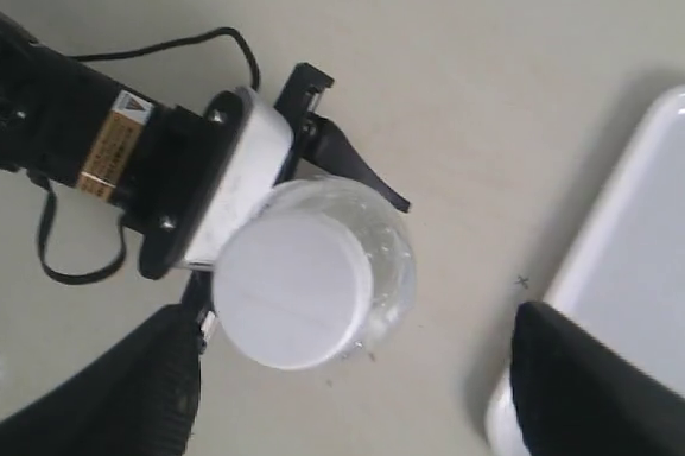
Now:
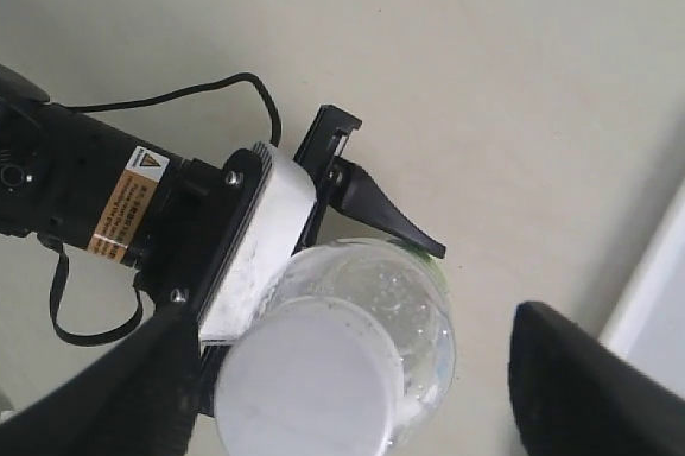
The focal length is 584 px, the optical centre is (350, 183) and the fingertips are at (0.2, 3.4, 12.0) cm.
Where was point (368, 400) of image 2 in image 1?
[342, 287]
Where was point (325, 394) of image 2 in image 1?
[306, 280]
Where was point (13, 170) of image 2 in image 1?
[6, 105]
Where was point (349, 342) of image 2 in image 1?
[326, 238]
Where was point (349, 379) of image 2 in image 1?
[326, 268]
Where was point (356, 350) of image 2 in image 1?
[332, 244]
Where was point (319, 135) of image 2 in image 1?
[294, 91]
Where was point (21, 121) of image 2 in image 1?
[14, 58]
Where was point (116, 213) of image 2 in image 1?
[104, 151]
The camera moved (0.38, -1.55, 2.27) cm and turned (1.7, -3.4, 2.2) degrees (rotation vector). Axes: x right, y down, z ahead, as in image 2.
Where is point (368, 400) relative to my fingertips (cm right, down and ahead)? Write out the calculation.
Match in image 1: (342, 287)
Lens distortion: small
With the camera's turn undone = (342, 287) rotated by (-1.7, 3.4, -2.2) degrees = (381, 305)
Shift in y = 305 - 400 = -95 px
Pixels from centre = 305 - 183 = 122 px
Depth = (focal length × move down - pixels from centre × move ahead) / shift = (584 × (-1.55) - 122 × 2.27) / (-95) = (-905.2 - 276.94) / (-95) = -1182.14 / (-95) = 12.4 cm
Right of the camera = (x - centre x) × depth / focal length = (368 - 350) × 12.4 / 584 = 0.4 cm
Down from the camera = (y - centre y) × depth / focal length = (400 - 183) × 12.4 / 584 = 4.6 cm
From the fingertips = (right, down, depth) - fingertips = (0.4, 4.6, 12.4) - (0.2, 3.4, 12.0) = (0.2, 1.2, 0.4) cm
Between the fingers? maybe
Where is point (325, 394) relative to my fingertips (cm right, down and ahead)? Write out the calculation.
Match in image 1: (306, 280)
Lens distortion: small
With the camera's turn undone = (306, 280) rotated by (-1.7, 3.4, -2.2) degrees = (345, 299)
Shift in y = 299 - 394 = -95 px
Pixels from centre = 299 - 183 = 116 px
Depth = (focal length × move down - pixels from centre × move ahead) / shift = (584 × (-1.55) - 116 × 2.27) / (-95) = (-905.2 - 263.32) / (-95) = -1168.52 / (-95) = 12.3 cm
Right of the camera = (x - centre x) × depth / focal length = (325 - 350) × 12.3 / 584 = -0.5 cm
Down from the camera = (y - centre y) × depth / focal length = (394 - 183) × 12.3 / 584 = 4.4 cm
From the fingertips = (right, down, depth) - fingertips = (-0.5, 4.4, 12.3) - (0.2, 3.4, 12.0) = (-0.7, 1.0, 0.3) cm
Between the fingers? maybe
